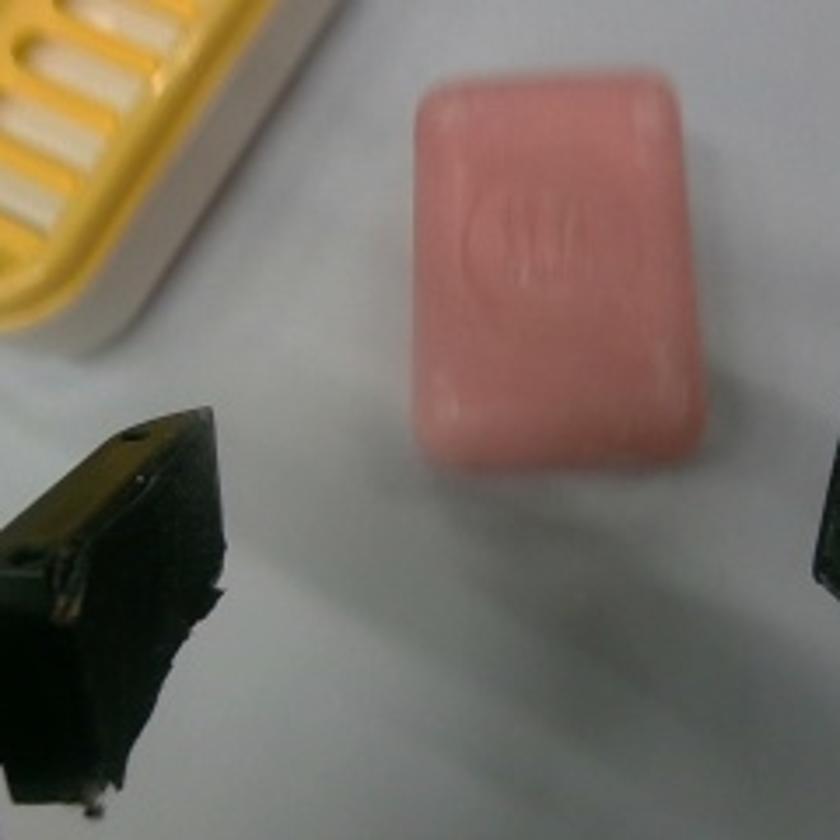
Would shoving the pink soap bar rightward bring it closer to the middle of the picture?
no

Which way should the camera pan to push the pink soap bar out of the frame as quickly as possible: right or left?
left

